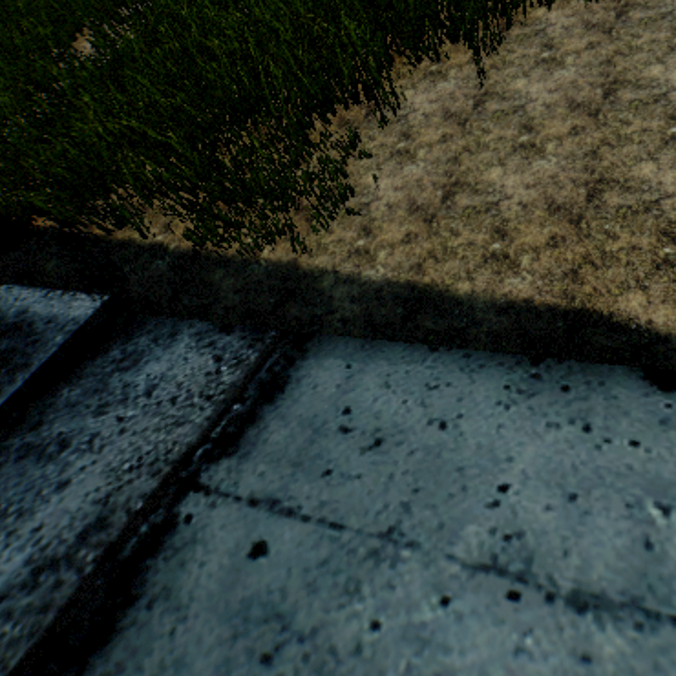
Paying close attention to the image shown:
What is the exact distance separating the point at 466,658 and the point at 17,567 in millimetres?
2215

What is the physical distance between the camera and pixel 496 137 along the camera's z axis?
4.10 metres

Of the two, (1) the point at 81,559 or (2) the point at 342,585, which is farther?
(1) the point at 81,559

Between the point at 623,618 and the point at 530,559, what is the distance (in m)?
0.37

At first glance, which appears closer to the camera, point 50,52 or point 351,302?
point 351,302

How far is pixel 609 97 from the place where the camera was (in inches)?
151

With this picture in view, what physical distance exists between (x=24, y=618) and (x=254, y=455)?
1149 millimetres

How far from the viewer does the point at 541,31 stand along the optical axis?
4519mm

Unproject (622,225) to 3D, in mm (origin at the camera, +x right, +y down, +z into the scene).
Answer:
(1711, -673, 3276)

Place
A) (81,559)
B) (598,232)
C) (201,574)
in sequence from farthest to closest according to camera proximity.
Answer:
1. (598,232)
2. (81,559)
3. (201,574)

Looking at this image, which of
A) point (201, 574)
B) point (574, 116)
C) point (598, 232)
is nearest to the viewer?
point (201, 574)

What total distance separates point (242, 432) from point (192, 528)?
1.85 feet

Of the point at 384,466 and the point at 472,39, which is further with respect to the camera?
the point at 472,39

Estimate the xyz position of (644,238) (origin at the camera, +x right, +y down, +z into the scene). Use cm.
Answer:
(179, -58, 317)

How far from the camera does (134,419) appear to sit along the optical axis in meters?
3.78

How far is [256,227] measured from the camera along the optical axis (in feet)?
15.0

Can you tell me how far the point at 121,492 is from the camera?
336 cm

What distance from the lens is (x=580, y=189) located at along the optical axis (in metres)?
3.54

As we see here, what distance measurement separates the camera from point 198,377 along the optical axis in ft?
12.8

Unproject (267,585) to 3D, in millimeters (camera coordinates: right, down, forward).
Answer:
(-269, 1006, 2673)

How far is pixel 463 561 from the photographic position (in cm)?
245

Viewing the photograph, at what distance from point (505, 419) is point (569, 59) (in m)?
3.08

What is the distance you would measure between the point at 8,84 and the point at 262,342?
654cm
